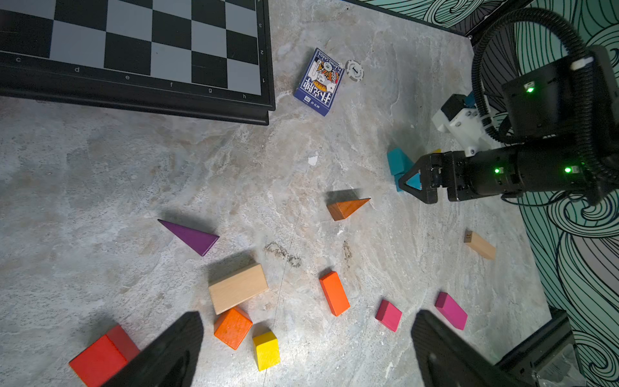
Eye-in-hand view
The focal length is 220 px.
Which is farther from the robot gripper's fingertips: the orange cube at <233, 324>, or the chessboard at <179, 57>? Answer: chessboard
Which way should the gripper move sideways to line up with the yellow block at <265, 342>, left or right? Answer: left
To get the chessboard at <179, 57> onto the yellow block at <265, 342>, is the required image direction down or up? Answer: down
